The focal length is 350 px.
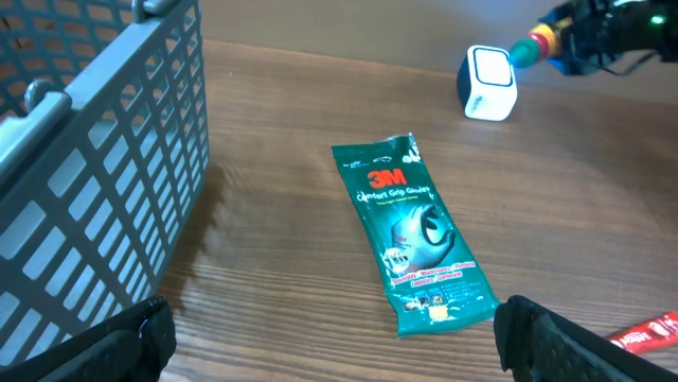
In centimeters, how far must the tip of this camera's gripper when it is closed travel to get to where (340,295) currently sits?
31.6

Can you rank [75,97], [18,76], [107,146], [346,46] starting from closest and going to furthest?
[75,97] < [107,146] < [18,76] < [346,46]

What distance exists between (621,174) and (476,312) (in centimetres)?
43.9

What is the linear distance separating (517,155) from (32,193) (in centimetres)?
63.4

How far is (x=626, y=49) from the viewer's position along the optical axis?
0.416m

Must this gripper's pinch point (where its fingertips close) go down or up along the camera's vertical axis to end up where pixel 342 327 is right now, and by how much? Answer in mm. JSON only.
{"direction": "down", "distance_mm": 115}

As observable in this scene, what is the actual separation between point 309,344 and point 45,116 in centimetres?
30.2

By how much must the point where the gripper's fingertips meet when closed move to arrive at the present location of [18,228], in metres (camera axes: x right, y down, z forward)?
(-0.146, -0.017, 0.060)

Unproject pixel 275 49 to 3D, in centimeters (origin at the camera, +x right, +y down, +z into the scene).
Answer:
(-13.2, -29.1, 70.2)

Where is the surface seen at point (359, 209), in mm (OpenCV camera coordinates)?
(25, 23, 460)

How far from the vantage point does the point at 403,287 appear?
0.394 metres

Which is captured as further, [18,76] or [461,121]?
[461,121]

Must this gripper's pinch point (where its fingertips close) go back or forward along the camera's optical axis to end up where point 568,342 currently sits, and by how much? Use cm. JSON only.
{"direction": "back", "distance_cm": 2.6}

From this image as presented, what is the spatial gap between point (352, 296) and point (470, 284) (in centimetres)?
14.1

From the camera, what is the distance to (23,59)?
38.1cm

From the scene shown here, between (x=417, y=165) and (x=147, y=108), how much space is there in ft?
1.238

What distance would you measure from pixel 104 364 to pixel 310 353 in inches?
12.44

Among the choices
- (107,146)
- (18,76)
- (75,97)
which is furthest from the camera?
(18,76)

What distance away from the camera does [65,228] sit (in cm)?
18.8

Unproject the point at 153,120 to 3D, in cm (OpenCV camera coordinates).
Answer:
(-14.4, -5.5, 26.3)

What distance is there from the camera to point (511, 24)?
2.159 feet

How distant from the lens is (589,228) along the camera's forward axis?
0.516 metres

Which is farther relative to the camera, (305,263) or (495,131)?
(495,131)

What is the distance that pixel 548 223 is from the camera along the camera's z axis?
51.2cm

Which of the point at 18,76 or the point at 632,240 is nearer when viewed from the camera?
the point at 18,76

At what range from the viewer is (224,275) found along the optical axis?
0.394m

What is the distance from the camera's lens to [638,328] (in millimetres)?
413
